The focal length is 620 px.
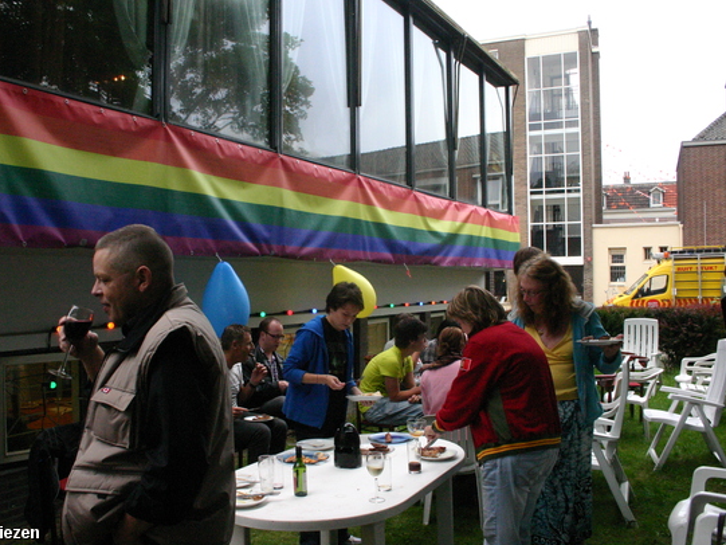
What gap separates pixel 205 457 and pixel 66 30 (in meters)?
3.63

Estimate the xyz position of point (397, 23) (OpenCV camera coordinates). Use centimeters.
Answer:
(47, -339, 848)

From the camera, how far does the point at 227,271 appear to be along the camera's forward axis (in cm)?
492

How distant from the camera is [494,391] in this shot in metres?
3.07

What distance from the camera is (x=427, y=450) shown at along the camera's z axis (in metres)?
3.90

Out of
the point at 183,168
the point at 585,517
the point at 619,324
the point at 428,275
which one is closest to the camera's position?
the point at 585,517

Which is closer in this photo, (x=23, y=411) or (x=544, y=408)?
(x=544, y=408)

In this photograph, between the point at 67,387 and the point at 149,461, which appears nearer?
the point at 149,461

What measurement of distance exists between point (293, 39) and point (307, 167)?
1350 millimetres

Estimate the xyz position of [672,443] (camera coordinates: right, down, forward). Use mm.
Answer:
(3074, 1699, 6295)

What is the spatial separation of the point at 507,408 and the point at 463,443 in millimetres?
1773

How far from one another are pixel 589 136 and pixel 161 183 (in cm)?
3085

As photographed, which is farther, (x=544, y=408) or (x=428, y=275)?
(x=428, y=275)

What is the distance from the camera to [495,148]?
11.9m

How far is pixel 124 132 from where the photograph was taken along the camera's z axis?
436cm

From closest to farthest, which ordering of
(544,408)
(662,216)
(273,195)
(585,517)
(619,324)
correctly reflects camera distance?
(544,408) → (585,517) → (273,195) → (619,324) → (662,216)

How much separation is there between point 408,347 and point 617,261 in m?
28.2

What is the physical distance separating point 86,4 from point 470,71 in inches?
305

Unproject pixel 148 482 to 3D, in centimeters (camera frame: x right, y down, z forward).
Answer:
(-59, 57, 167)

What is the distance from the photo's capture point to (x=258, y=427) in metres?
5.40

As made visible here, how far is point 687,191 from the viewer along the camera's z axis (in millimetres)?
26213

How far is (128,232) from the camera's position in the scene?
191 centimetres

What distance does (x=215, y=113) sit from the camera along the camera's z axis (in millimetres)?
5371
